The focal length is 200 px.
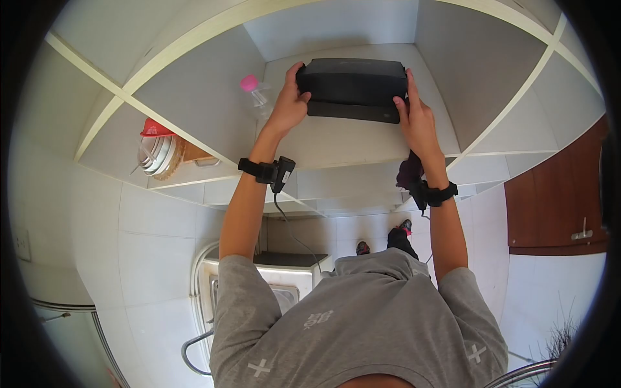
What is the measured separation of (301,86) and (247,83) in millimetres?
105

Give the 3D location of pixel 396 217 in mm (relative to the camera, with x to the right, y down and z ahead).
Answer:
(633, 260, 1402)

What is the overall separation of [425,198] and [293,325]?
330 mm

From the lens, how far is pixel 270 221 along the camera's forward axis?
5.171 feet

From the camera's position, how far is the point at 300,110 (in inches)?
12.83

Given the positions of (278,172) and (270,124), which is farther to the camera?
(278,172)

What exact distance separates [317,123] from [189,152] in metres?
0.364

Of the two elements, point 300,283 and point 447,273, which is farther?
point 300,283

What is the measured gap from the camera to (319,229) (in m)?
1.492

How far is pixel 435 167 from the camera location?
0.981 feet

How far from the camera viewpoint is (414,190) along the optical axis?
1.227ft

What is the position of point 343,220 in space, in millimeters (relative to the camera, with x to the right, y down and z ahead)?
(233, 275, 1450)

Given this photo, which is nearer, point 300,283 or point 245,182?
point 245,182

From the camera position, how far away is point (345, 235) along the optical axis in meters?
1.444

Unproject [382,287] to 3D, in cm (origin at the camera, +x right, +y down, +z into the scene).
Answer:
(14.2, 21.1, 34.8)

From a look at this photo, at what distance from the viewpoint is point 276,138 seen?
0.329 meters

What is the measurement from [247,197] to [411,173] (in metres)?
0.329

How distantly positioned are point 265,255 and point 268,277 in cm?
85.5

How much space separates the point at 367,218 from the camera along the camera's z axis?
1.410 m

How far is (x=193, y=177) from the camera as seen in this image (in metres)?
0.501

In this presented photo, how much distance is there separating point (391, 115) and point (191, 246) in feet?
3.178
